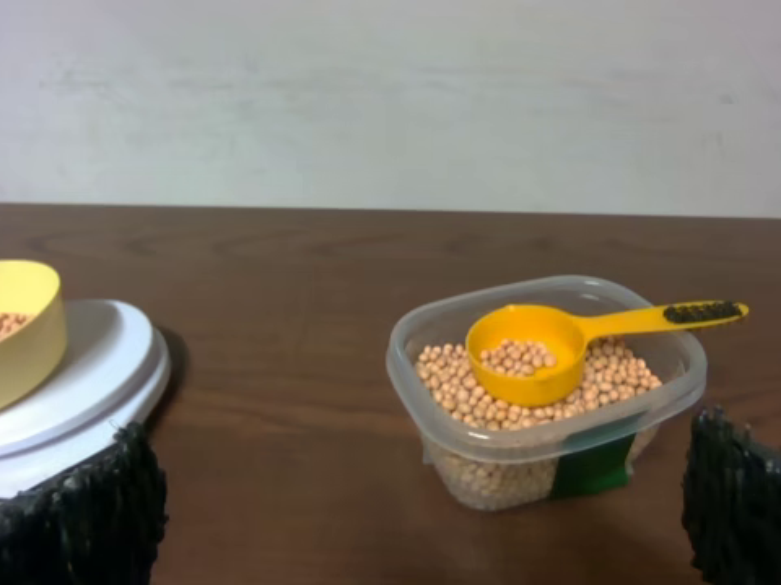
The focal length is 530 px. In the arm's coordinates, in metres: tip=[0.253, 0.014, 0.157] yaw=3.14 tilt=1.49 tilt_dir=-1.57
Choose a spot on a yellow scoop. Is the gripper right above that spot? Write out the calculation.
Yellow scoop: at (523, 322)
Going straight down, the gripper lands: below the image
Offset right in the image ≈ 0.063 m
Offset up in the image ≈ 0.195 m
Image right, in the arm's axes = (cos(yaw), sin(yaw)) = (cos(3.14), sin(3.14)) = (-1.000, 0.002)
Image up, in the arm's axes = (-sin(yaw), cos(yaw)) = (-0.002, -1.000)
Move = offset right × image right + offset up × image up = 0.063 × (-1.000, 0.002) + 0.195 × (-0.002, -1.000) = (-0.063, -0.195) m
Target = tip + move = (0.253, 0.014) + (-0.063, -0.195) = (0.190, -0.181) m
Length of the move = √((-0.063)² + (-0.195)²) = 0.205 m
Lined up (within 0.02 m)? 0.205 ≥ 0.02, so no
